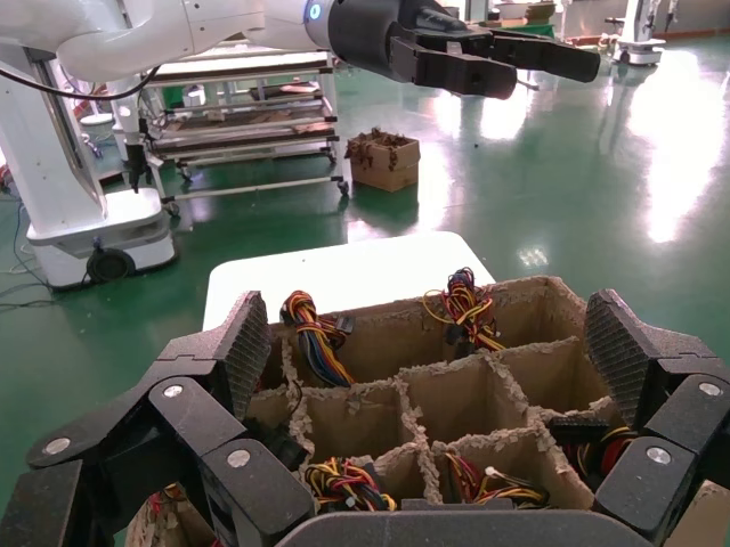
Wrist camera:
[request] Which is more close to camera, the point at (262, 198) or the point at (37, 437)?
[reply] The point at (37, 437)
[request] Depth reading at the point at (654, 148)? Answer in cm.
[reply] 385.3 cm
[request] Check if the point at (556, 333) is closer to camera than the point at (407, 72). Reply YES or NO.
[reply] NO
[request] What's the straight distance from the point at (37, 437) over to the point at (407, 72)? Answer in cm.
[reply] 196.0 cm
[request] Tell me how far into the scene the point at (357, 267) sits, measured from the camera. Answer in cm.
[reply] 112.0 cm
